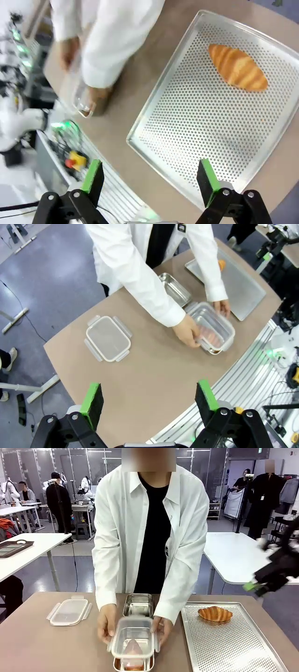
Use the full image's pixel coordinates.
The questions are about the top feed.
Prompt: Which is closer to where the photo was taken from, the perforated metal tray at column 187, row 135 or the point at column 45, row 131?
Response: perforated metal tray at column 187, row 135

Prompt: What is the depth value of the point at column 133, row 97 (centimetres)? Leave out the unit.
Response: 47.3

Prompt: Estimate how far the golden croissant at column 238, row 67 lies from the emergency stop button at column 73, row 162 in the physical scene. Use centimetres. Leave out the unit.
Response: 76.9

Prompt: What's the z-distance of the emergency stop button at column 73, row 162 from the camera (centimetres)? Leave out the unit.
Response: 73.7

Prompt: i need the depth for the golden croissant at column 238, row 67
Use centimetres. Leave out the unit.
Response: 27.7

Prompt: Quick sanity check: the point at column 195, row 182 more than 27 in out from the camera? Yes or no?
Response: No

